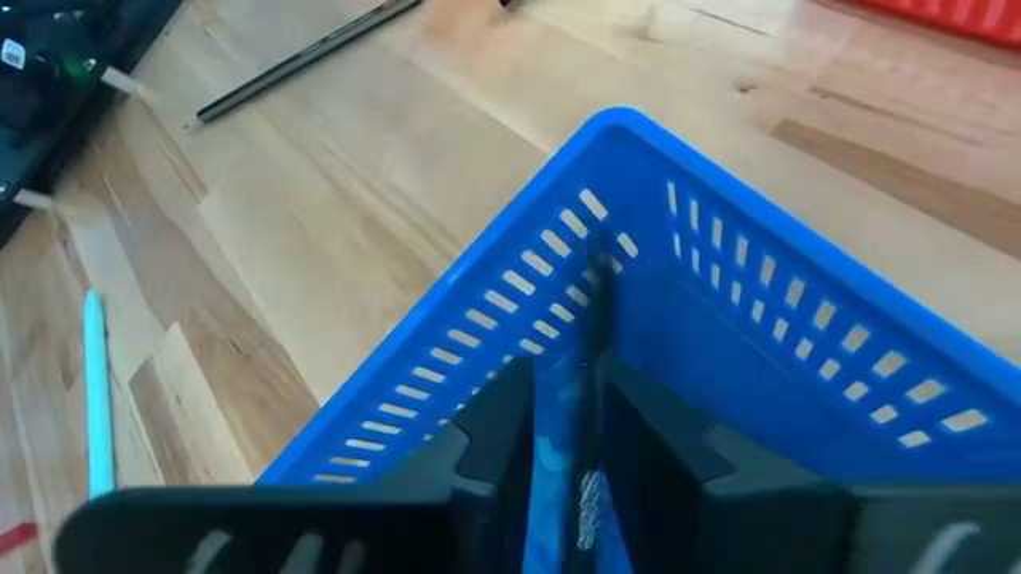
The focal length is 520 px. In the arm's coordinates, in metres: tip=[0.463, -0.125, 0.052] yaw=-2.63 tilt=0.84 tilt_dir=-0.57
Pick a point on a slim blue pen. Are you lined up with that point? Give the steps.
Slim blue pen: at (578, 479)
Spot straight below the gripper: (635, 405)
Offset right in the picture ~ -0.016 m
Offset up in the picture ~ -0.021 m
Picture right, in the arm's axes = (cos(yaw), sin(yaw)) = (cos(-2.63), sin(-2.63)) = (-0.872, -0.490)
Picture up, in the arm's axes = (-sin(yaw), cos(yaw)) = (0.490, -0.872)
Move = offset right * picture right + offset up * picture up = -0.016 * (-0.872, -0.490) + (-0.021) * (0.490, -0.872) = (0.004, 0.026) m
Goal = tip + move = (0.463, -0.125) + (0.004, 0.026) = (0.467, -0.099) m
Length of the move = sqrt(0.004**2 + 0.026**2) = 0.026 m
Lined up (within 0.02 m)? 0.026 >= 0.02, so no
